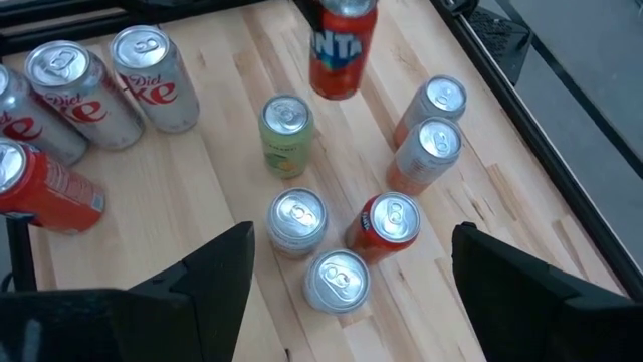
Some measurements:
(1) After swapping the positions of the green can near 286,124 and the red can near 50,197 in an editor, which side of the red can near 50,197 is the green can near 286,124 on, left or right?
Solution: left
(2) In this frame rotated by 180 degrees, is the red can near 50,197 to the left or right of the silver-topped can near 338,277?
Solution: right
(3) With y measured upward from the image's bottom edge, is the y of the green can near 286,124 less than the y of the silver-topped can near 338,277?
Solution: no
